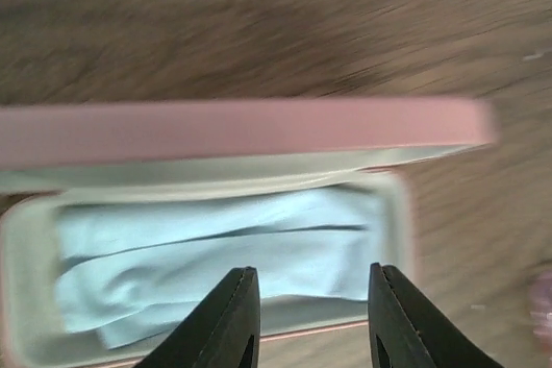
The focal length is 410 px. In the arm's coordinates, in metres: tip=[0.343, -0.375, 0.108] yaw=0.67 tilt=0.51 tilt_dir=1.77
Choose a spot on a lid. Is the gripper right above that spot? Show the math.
Lid: at (31, 148)
Where the gripper would land: (269, 226)
Offset right in the picture ≈ -0.062 m
Offset up in the picture ≈ 0.033 m
Picture right, in the arm's axes = (cos(yaw), sin(yaw)) = (cos(0.67), sin(0.67)) = (0.784, 0.621)
Picture up, in the arm's axes = (-sin(yaw), cos(yaw)) = (-0.621, 0.784)
Move = offset right · picture right + offset up · picture up = -0.062 · (0.784, 0.621) + 0.033 · (-0.621, 0.784) = (-0.069, -0.013) m
Target = tip + move = (0.343, -0.375) + (-0.069, -0.013) = (0.274, -0.388) m
Distance to move = √((-0.069)² + (-0.013)²) = 0.070 m
Lined up (within 0.02 m)? 0.070 ≥ 0.02, so no
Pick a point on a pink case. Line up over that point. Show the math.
Pink case: at (131, 152)
Where the gripper would land: (269, 226)
Offset right in the picture ≈ -0.041 m
Offset up in the picture ≈ 0.032 m
Picture right, in the arm's axes = (cos(yaw), sin(yaw)) = (cos(0.67), sin(0.67)) = (0.784, 0.621)
Picture up, in the arm's axes = (-sin(yaw), cos(yaw)) = (-0.621, 0.784)
Move = offset right · picture right + offset up · picture up = -0.041 · (0.784, 0.621) + 0.032 · (-0.621, 0.784) = (-0.052, 0.000) m
Target = tip + move = (0.343, -0.375) + (-0.052, 0.000) = (0.291, -0.375) m
Distance to move = √((-0.052)² + 0.000²) = 0.052 m
Lined up before the move (within 0.02 m)? 0.052 ≥ 0.02, so no
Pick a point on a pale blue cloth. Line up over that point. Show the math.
Pale blue cloth: at (147, 260)
Where the gripper would land: (269, 226)
Offset right in the picture ≈ -0.050 m
Offset up in the picture ≈ -0.011 m
Picture right, in the arm's axes = (cos(yaw), sin(yaw)) = (cos(0.67), sin(0.67)) = (0.784, 0.621)
Picture up, in the arm's axes = (-sin(yaw), cos(yaw)) = (-0.621, 0.784)
Move = offset right · picture right + offset up · picture up = -0.050 · (0.784, 0.621) + (-0.011) · (-0.621, 0.784) = (-0.032, -0.040) m
Target = tip + move = (0.343, -0.375) + (-0.032, -0.040) = (0.311, -0.415) m
Distance to move = √((-0.032)² + (-0.040)²) = 0.051 m
Lined up before the move (within 0.02 m)? 0.051 ≥ 0.02, so no
